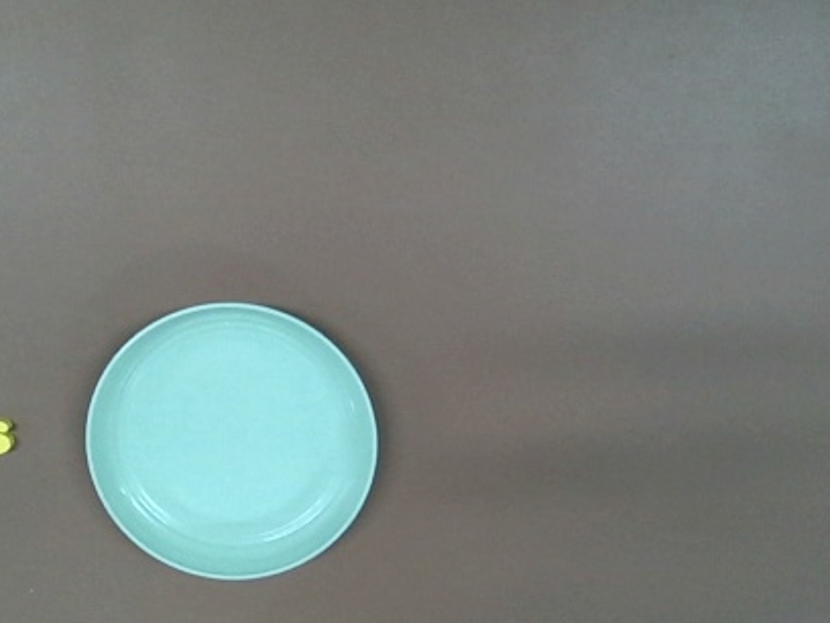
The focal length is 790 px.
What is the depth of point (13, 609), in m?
0.587
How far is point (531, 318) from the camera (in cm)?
54.2
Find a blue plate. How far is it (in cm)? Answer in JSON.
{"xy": [230, 436], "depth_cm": 55.5}
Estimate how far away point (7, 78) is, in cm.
50.1
